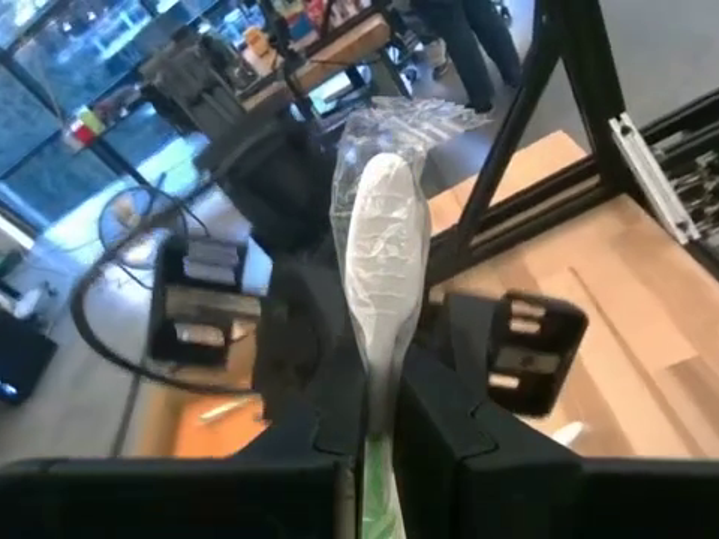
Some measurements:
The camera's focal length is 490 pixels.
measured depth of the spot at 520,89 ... 52.2 cm
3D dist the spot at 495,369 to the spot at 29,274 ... 510.5 cm
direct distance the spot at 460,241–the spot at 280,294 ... 48.5 cm
